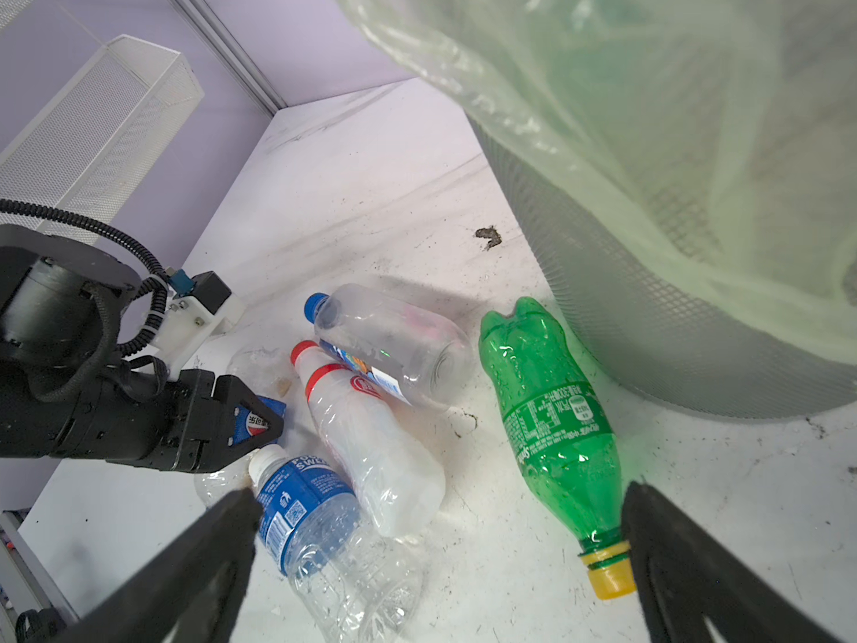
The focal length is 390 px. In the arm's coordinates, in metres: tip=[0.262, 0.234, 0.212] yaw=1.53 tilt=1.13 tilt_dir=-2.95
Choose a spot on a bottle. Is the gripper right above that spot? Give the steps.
Bottle: pixel (555, 424)
Where the gripper would land: (574, 555)
Error right in the picture ≈ 0.010 m, ignoring height (the point only appears left of the landing spot because of the viewpoint)
Error up in the picture ≈ 0.055 m
Picture right, in the arm's axes = (cos(yaw), sin(yaw)) = (cos(1.53), sin(1.53)) = (0.041, 0.999)
Picture up, in the arm's axes = (-sin(yaw), cos(yaw)) = (-0.999, 0.041)
Move = error right × picture right + error up × picture up = 0.010 × (0.041, 0.999) + 0.055 × (-0.999, 0.041) = (-0.055, 0.012) m
New position = tip + move = (0.262, 0.234) + (-0.055, 0.012) = (0.207, 0.246) m
Length of the move = √((-0.055)² + 0.012²) = 0.056 m
Lined up (within 0.02 m)? 0.056 ≥ 0.02, so no
